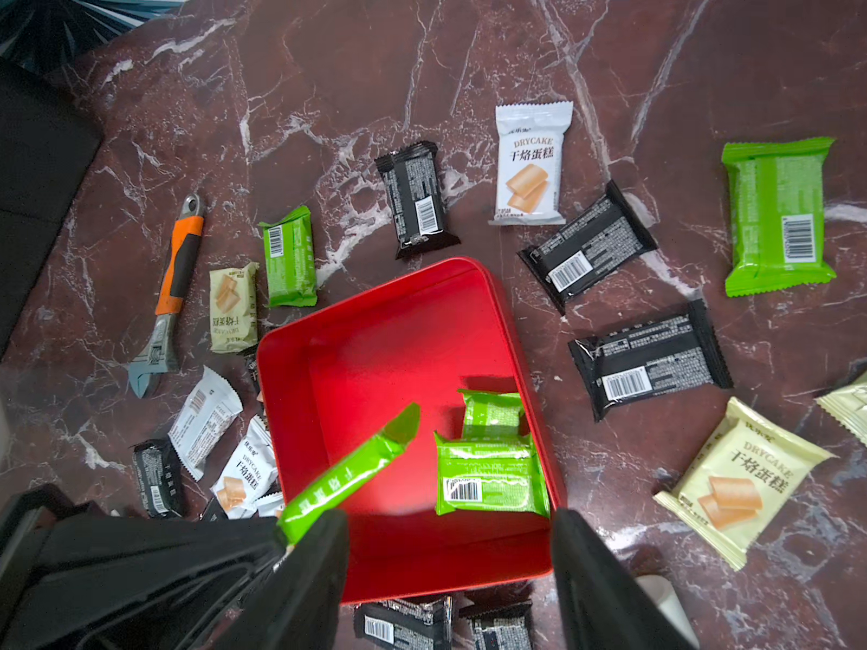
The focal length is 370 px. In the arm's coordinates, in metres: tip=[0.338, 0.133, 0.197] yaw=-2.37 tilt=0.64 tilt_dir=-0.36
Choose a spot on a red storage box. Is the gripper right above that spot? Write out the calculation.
Red storage box: pixel (421, 337)
Spot straight below the gripper: (520, 424)
Gap right in the picture ~ -0.079 m
Gap up in the picture ~ 0.058 m
Picture right, in the arm's axes = (cos(yaw), sin(yaw)) = (cos(-2.37), sin(-2.37)) = (-0.717, -0.697)
Picture up, in the arm's axes = (-sin(yaw), cos(yaw)) = (0.697, -0.717)
Move = gap right * picture right + gap up * picture up = -0.079 * (-0.717, -0.697) + 0.058 * (0.697, -0.717) = (0.097, 0.013) m
Goal = tip + move = (0.338, 0.133) + (0.097, 0.013) = (0.435, 0.146) m
Distance to move = sqrt(0.097**2 + 0.013**2) = 0.098 m
Lined up (within 0.02 m)? 0.098 >= 0.02, so no
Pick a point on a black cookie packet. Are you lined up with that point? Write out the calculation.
Black cookie packet: pixel (660, 357)
Spot straight below the gripper: (520, 424)
Gap right in the picture ~ 0.089 m
Gap up in the picture ~ 0.044 m
Picture right, in the arm's axes = (cos(yaw), sin(yaw)) = (cos(-2.37), sin(-2.37)) = (-0.717, -0.697)
Picture up, in the arm's axes = (-sin(yaw), cos(yaw)) = (0.697, -0.717)
Move = gap right * picture right + gap up * picture up = 0.089 * (-0.717, -0.697) + 0.044 * (0.697, -0.717) = (-0.033, -0.094) m
Goal = tip + move = (0.338, 0.133) + (-0.033, -0.094) = (0.305, 0.039) m
Distance to move = sqrt((-0.033)**2 + (-0.094)**2) = 0.100 m
Lined up (within 0.02 m)? 0.100 >= 0.02, so no
